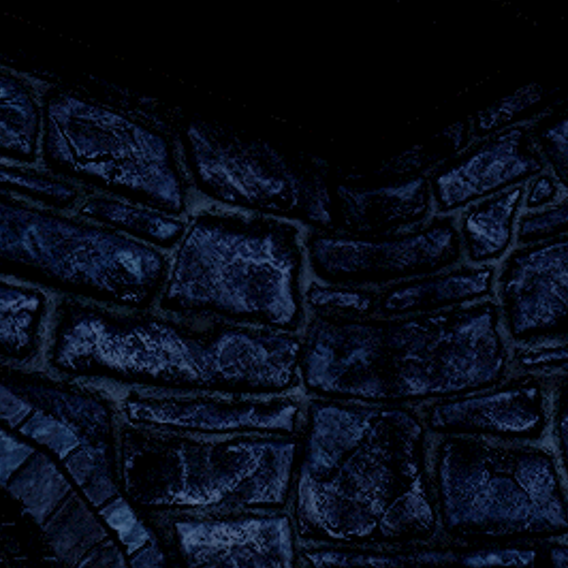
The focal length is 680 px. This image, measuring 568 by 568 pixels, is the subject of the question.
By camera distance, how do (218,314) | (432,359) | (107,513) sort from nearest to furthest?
(107,513) < (218,314) < (432,359)

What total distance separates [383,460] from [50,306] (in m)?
1.98

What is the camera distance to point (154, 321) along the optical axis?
340 cm

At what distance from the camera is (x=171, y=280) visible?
3512mm

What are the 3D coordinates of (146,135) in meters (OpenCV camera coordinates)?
(-0.73, -0.81, 3.62)

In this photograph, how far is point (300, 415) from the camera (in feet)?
12.5

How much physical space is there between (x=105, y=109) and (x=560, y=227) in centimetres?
243

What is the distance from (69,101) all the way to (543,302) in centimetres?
260

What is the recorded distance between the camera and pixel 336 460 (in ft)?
12.7

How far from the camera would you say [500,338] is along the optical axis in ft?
12.0

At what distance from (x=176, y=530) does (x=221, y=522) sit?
230 millimetres

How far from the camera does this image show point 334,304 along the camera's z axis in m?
4.16

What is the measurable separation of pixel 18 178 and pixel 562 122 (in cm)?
275

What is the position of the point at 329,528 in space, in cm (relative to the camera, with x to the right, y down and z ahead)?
(25, 120, 374)

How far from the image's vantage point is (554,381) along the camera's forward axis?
338 centimetres

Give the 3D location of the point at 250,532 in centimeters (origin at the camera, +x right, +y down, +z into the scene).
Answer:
(-14, 112, 346)

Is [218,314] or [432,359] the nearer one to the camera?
[218,314]

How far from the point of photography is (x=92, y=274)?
3262mm

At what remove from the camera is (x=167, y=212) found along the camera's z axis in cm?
359

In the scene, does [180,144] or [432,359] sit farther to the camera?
[432,359]

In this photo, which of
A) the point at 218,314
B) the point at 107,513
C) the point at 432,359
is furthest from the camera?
the point at 432,359

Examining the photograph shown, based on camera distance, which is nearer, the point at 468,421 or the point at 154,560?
the point at 154,560

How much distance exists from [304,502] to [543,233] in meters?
1.84
